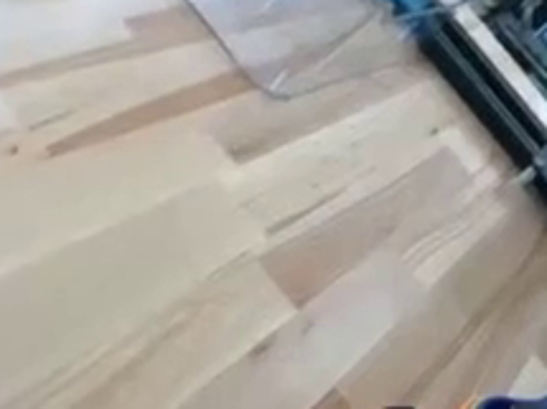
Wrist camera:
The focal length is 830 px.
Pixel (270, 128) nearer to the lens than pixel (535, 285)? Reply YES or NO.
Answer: YES
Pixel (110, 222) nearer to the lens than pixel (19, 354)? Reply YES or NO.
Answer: NO
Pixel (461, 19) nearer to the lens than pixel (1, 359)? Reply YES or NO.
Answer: NO
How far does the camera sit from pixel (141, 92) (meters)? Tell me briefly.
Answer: The distance between the lens and pixel (141, 92) is 0.504 m.
